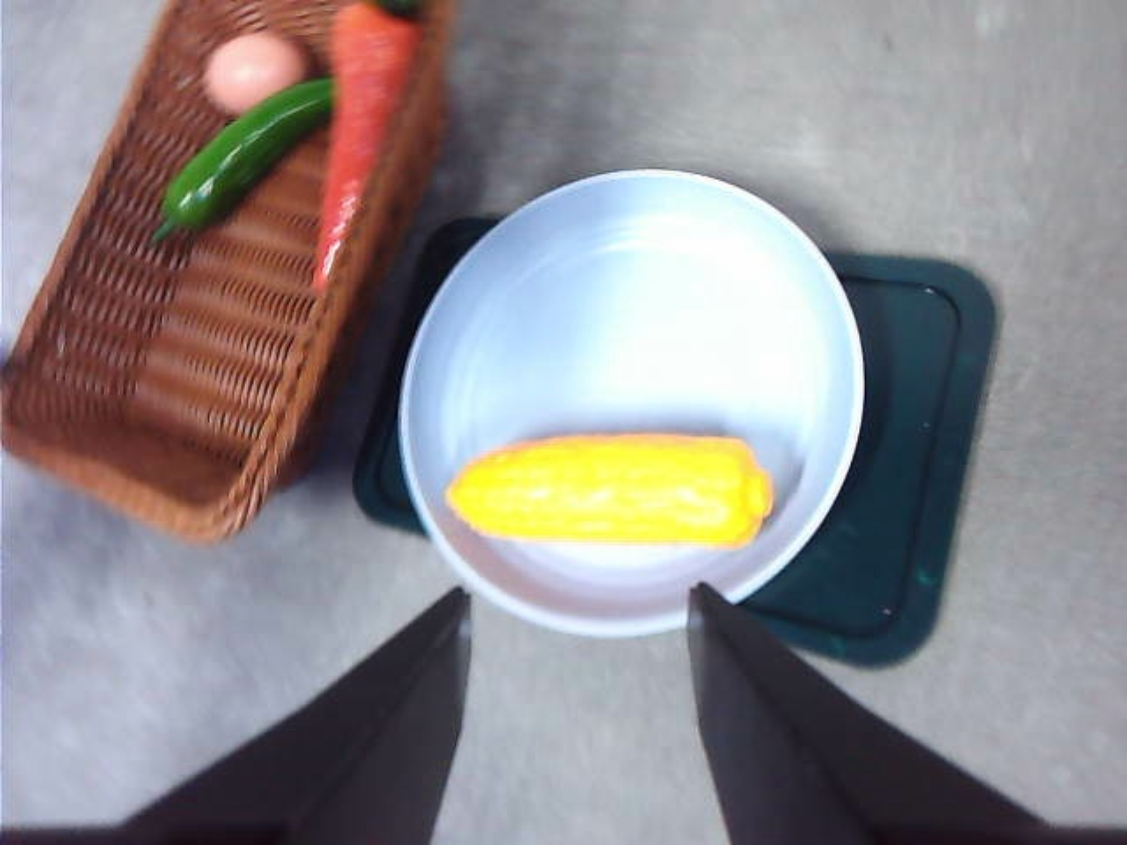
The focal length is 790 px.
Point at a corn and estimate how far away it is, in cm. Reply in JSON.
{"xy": [610, 488], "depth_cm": 29.9}
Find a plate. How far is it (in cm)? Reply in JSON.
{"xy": [634, 301], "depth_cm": 36.3}
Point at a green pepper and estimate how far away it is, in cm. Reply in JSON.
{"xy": [245, 150], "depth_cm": 42.3}
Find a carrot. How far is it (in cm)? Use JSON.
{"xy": [361, 124], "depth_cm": 37.1}
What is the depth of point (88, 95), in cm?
55.5
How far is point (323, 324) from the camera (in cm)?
34.9
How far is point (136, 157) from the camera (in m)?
0.43
